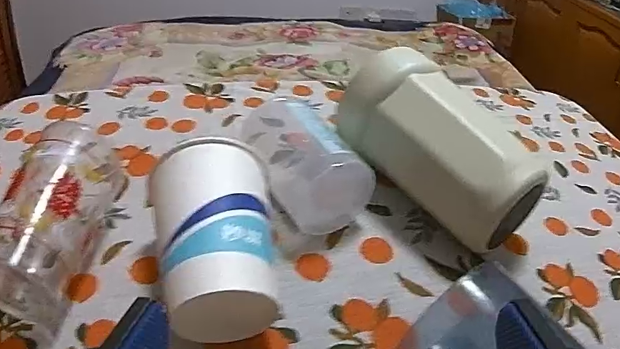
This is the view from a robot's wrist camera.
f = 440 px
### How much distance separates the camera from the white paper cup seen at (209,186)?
Looks like 20.3 cm.

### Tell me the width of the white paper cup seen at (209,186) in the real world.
5.4 cm or so.

